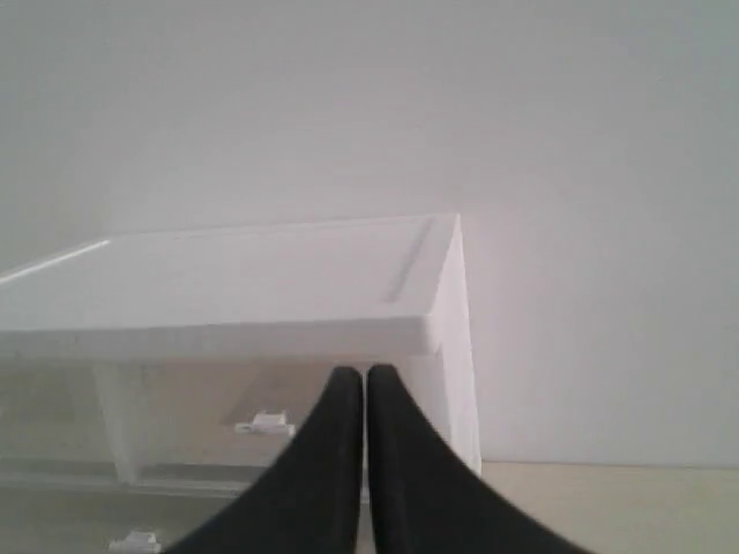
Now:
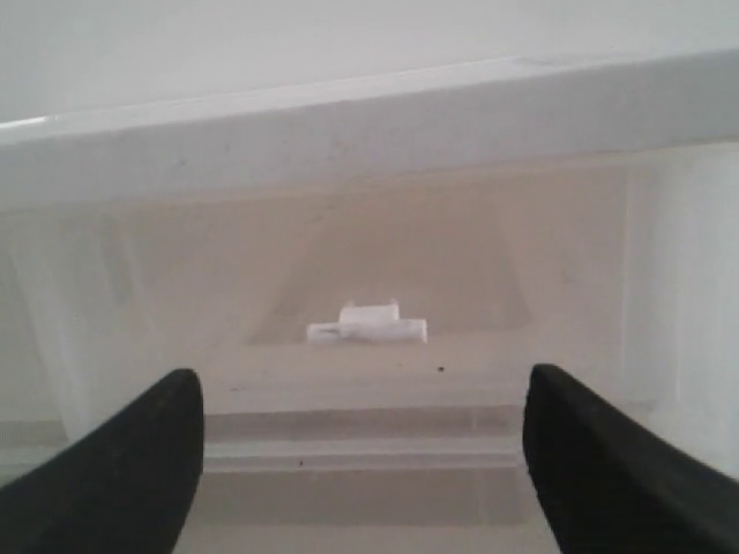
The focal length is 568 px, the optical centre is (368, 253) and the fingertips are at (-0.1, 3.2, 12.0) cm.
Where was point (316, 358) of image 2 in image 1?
[243, 439]
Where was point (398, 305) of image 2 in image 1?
[285, 414]
